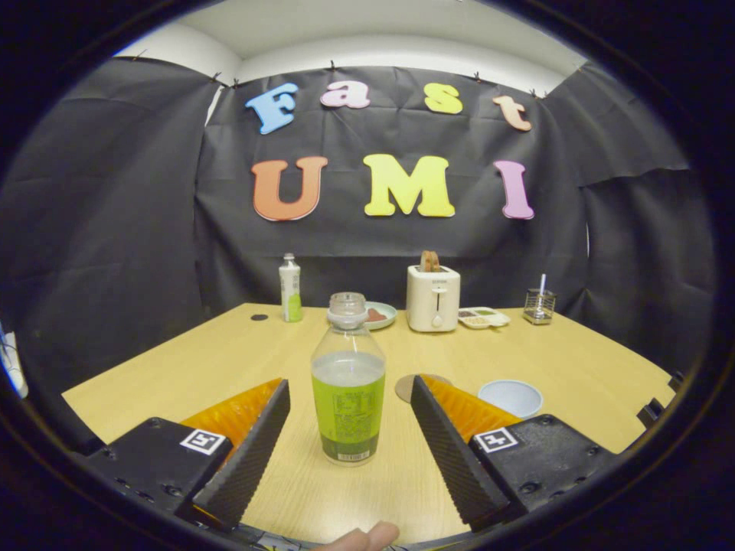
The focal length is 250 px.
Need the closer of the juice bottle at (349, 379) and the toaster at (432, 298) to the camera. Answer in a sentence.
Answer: Comparing how far the juice bottle at (349, 379) and the toaster at (432, 298) are from the camera, the nearer is the juice bottle.
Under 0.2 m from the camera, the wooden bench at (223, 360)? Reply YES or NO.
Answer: NO
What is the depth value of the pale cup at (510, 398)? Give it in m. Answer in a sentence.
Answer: Relative to the camera, the pale cup at (510, 398) sits at a depth of 0.19 m.
